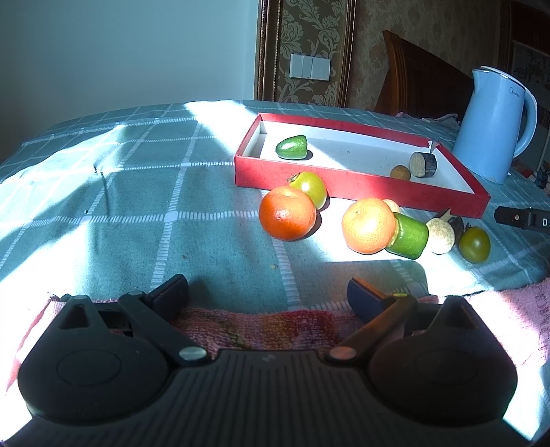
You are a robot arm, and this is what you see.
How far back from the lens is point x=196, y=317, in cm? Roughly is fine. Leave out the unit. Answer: 12
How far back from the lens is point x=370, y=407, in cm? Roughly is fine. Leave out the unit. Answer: 4
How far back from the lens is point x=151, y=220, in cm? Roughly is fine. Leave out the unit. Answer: 21
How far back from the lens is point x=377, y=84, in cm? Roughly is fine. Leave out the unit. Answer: 104
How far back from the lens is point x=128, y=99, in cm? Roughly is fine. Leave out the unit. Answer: 69
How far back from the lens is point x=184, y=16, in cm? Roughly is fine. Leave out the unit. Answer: 60
